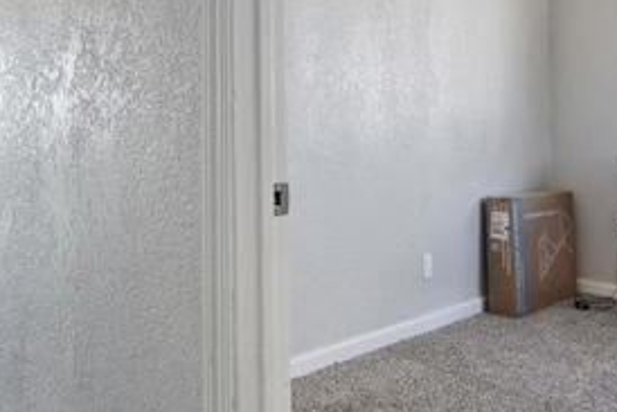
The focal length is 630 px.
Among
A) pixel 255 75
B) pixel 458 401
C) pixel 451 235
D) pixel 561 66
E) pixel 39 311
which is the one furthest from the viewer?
pixel 561 66

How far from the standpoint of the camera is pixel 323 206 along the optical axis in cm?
276

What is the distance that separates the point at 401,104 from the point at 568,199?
154 cm

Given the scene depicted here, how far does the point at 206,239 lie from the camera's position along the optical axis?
42.9 inches

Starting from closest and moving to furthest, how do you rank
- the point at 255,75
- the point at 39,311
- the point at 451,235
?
the point at 255,75 → the point at 39,311 → the point at 451,235

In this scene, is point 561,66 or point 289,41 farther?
point 561,66

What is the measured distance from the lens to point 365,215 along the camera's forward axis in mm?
2970

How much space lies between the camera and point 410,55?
315 centimetres

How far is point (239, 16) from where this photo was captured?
103 centimetres

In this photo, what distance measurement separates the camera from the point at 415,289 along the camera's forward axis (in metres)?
3.26

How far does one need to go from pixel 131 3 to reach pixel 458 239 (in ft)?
8.61

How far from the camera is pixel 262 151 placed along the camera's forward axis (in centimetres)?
108

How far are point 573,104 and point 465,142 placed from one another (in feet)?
3.53

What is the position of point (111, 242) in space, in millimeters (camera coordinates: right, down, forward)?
(-434, 73, 1363)

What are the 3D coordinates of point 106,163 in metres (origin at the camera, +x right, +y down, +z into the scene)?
(-0.45, -0.10, 1.36)

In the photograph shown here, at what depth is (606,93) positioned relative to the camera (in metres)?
3.98

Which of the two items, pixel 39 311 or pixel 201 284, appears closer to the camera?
pixel 201 284

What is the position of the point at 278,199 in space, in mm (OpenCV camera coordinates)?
(-57, -17, 1115)

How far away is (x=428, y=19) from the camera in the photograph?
3.25m

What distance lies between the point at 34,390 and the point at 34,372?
5 centimetres

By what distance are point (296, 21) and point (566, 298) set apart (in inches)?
98.8

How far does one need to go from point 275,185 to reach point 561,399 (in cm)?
188

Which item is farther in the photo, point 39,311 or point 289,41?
point 289,41
